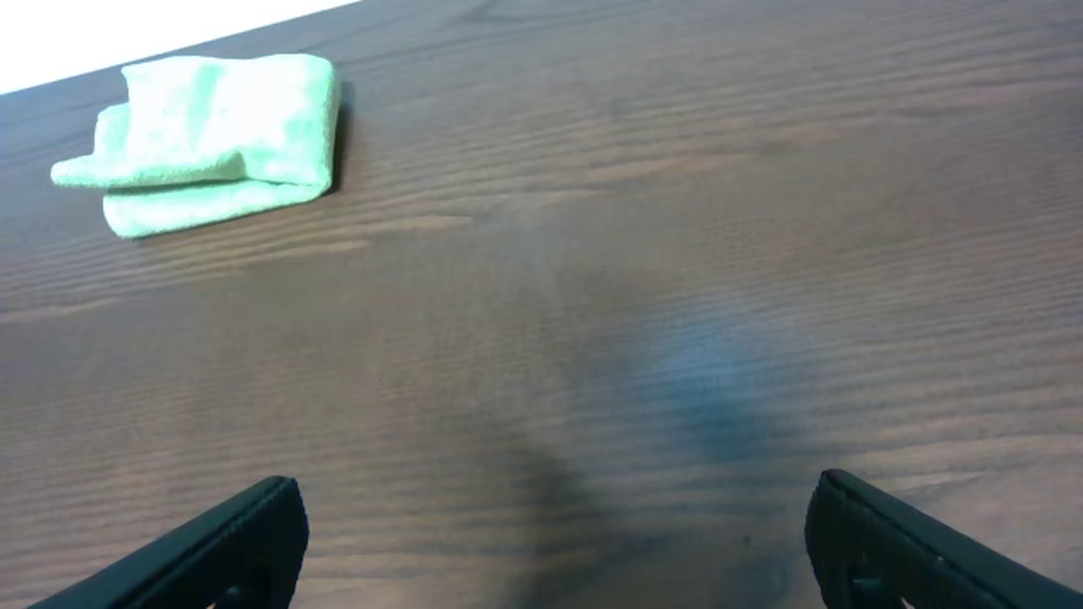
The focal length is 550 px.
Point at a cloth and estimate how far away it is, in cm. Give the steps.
Position in the image: (215, 142)
Edge pixels: (54, 165), (335, 113)
Size in the image = √((335 − 54)² + (165 − 113)²) = 286 px
True size ≈ 18.3 cm
Distance from the camera = focal length × true size / size in the image = 550 × 18.3 / 286 = 35.2 cm
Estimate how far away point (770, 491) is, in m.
0.197
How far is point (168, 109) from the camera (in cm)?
36.2
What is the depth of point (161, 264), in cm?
34.4
